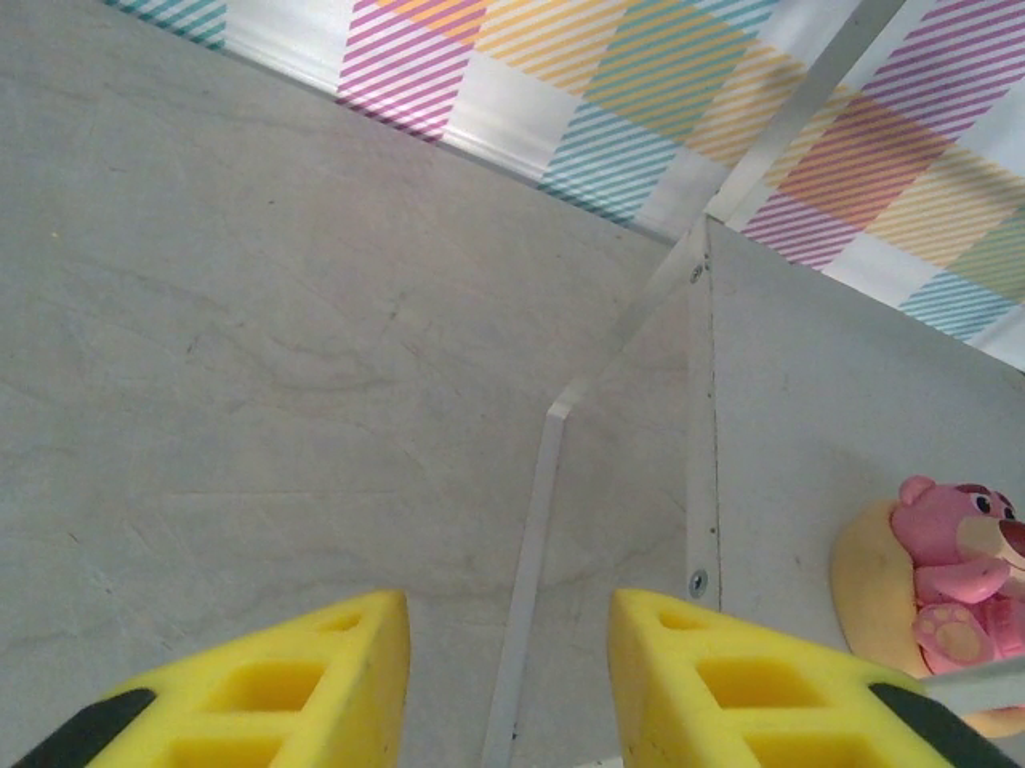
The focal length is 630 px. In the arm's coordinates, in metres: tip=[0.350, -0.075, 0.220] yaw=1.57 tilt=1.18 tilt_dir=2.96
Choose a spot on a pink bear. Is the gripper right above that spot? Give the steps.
Pink bear: pixel (958, 532)
Where the gripper would land: below the image
Gap right in the image: about 0.123 m
Gap up in the image: about 0.038 m
Image right, in the arm's axes = (cos(yaw), sin(yaw)) = (cos(1.57), sin(1.57)) = (0.001, 1.000)
Image up, in the arm's axes = (-sin(yaw), cos(yaw)) = (-1.000, 0.001)
Move = gap right * image right + gap up * image up = 0.123 * (0.001, 1.000) + 0.038 * (-1.000, 0.001) = (-0.038, 0.123) m
Target = tip + move = (0.350, -0.075) + (-0.038, 0.123) = (0.312, 0.048) m
Length of the move = sqrt((-0.038)^2 + 0.123^2) = 0.129 m
Lined up (within 0.02 m)? 0.129 >= 0.02, so no
